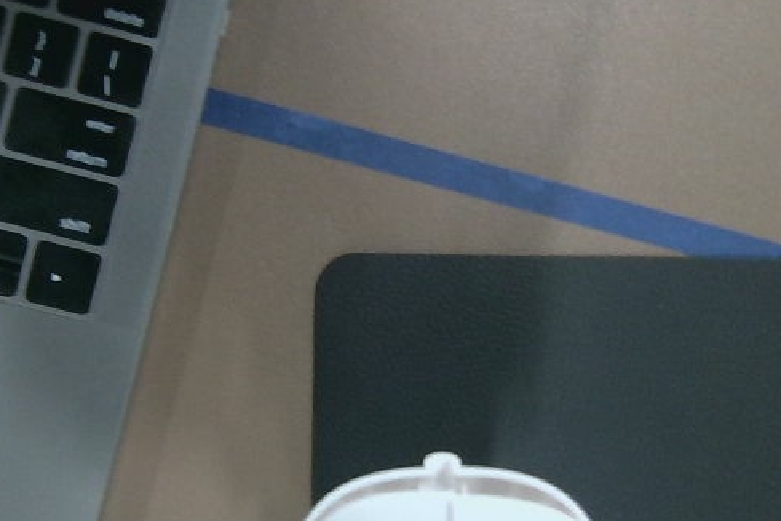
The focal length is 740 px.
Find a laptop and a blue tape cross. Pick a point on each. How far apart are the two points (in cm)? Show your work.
Laptop: at (45, 63), depth ≈ 19.2 cm
Blue tape cross: at (237, 114), depth ≈ 20.1 cm
Difference across the image ≈ 4.9 cm
Depth difference = 20.1 - 19.2 = 0.9 cm
Total distance = sqrt(difference across the image^2 + depth difference^2) = sqrt(4.9^2 + 0.9^2) = 5.0 cm
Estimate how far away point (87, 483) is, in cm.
19.9
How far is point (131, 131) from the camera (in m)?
0.194
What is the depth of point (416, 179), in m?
0.205
